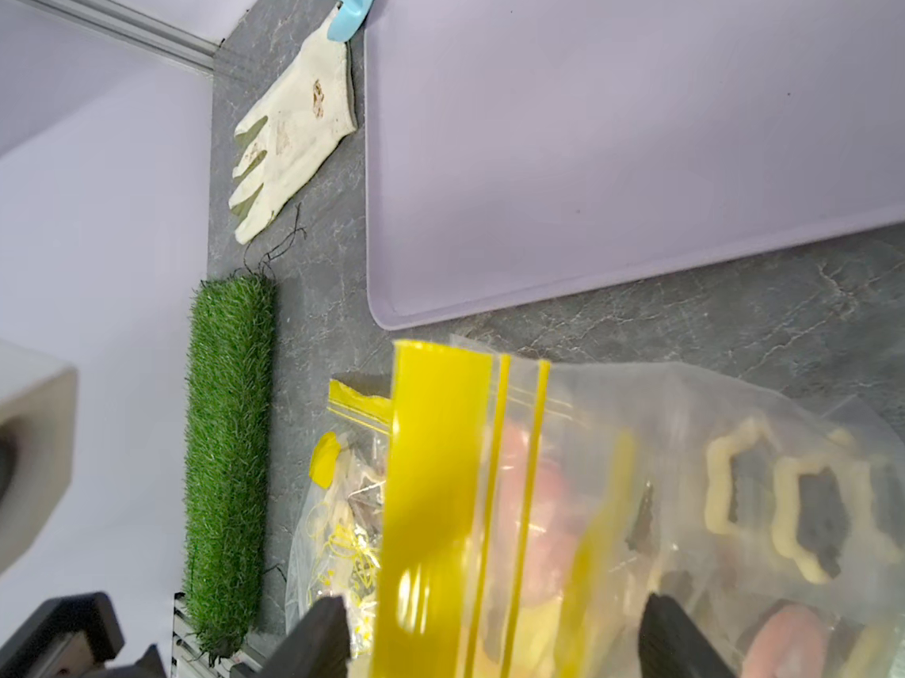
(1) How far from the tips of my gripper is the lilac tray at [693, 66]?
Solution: Looks like 25.6 cm.
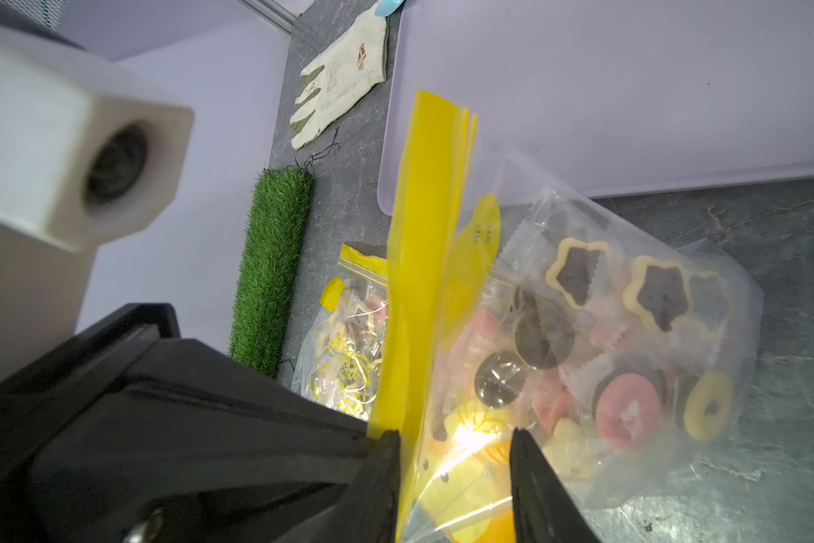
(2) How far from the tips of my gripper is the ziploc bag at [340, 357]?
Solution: Looks like 26.6 cm.
